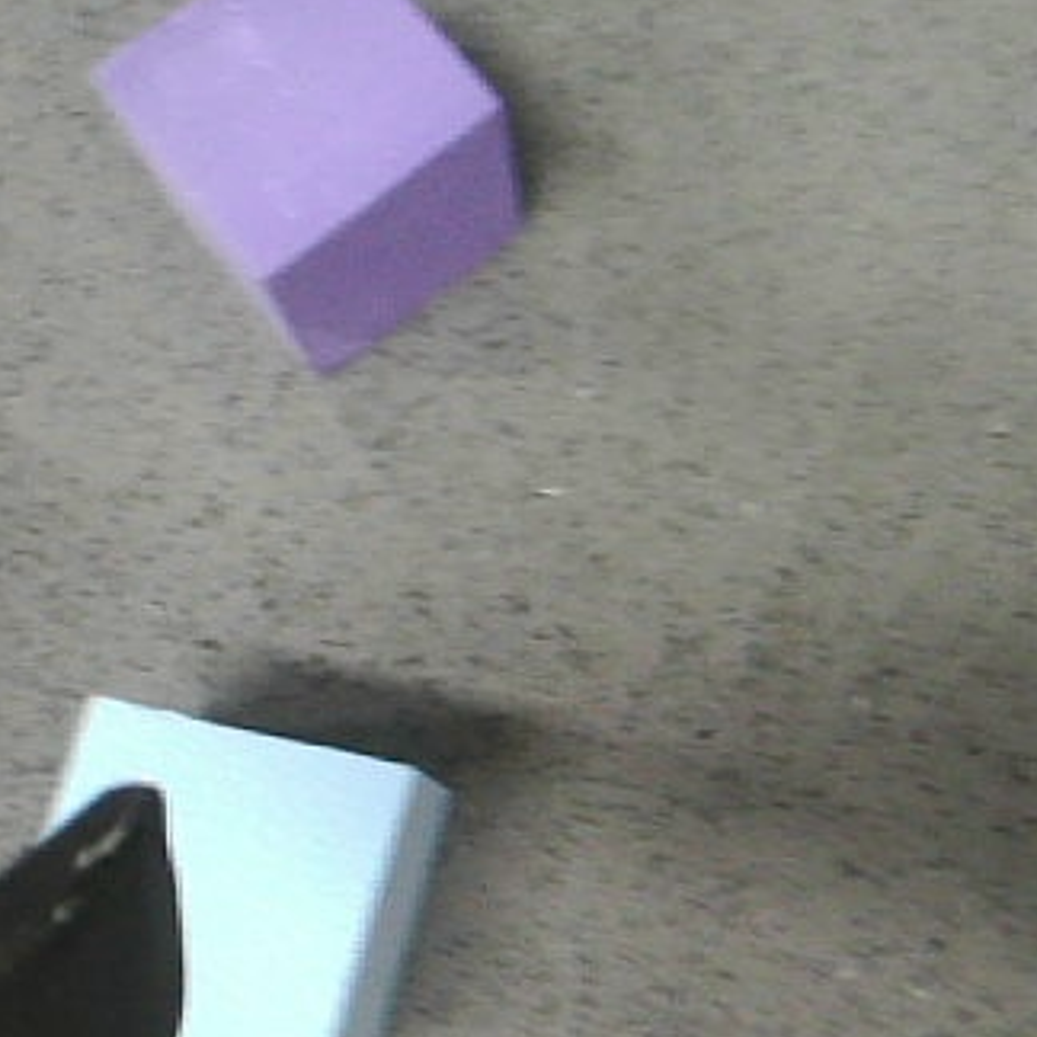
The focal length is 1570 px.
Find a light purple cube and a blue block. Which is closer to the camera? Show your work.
Light purple cube: at (321, 132), depth ≈ 31.3 cm
Blue block: at (302, 843), depth ≈ 27.2 cm
Depths: 27.2 < 31.3
Closer to the camera: blue block
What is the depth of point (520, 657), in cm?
34.5
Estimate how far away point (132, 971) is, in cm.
9.7
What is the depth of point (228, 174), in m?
0.311
